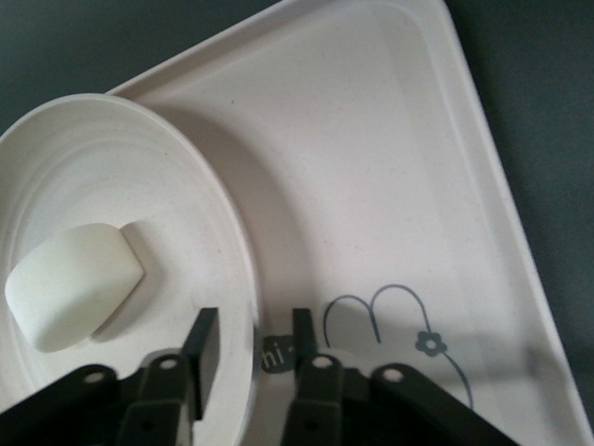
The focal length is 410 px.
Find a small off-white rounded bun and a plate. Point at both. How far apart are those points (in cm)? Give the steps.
Small off-white rounded bun: at (71, 282), depth ≈ 17.8 cm
Plate: at (90, 158), depth ≈ 21.6 cm
Difference across the image ≈ 5.9 cm
Depth difference = 21.6 - 17.8 = 3.8 cm
Total distance = √(difference across the image² + depth difference²) = √(5.9² + 3.8²) = 7.0 cm
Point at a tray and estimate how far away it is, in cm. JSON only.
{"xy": [331, 110], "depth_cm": 16.7}
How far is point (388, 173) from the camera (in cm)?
15.8
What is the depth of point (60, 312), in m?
0.18
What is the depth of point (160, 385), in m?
0.11
